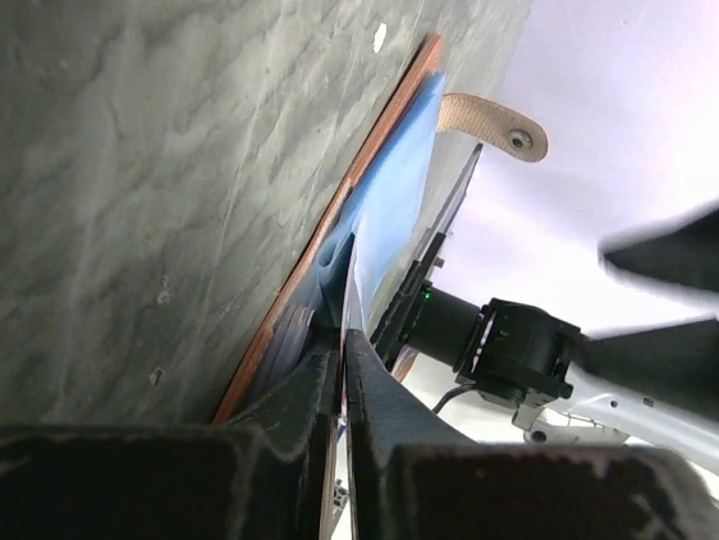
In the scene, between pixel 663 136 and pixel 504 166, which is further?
pixel 504 166

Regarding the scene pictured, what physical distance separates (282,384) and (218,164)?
50 mm

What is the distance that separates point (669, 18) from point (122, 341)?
24.60 inches

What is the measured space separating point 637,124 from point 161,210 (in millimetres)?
643

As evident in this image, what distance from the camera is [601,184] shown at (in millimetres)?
638

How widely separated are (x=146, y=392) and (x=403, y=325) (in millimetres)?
377

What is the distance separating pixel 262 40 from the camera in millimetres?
67

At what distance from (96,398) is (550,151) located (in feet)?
2.160

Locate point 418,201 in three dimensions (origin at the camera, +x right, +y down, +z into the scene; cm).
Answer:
(2.5, -2.8, 20.9)

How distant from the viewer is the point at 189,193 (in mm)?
65

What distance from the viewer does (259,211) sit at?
8.8 cm

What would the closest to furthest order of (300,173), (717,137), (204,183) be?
(204,183), (300,173), (717,137)

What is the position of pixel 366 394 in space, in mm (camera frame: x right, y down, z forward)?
(1, 23, 92)

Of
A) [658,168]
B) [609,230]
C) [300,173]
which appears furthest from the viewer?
[609,230]

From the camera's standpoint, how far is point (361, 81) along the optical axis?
4.36 inches

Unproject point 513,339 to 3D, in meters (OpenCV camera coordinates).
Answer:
(0.130, 0.059, 0.425)

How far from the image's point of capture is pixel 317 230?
124mm

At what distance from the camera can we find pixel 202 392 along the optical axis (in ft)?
0.297

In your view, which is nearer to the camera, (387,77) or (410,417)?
(410,417)

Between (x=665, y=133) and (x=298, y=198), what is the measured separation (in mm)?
609

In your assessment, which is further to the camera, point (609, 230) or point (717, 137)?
point (609, 230)

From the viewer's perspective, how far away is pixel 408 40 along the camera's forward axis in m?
0.133

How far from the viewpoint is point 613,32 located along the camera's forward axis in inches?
21.15
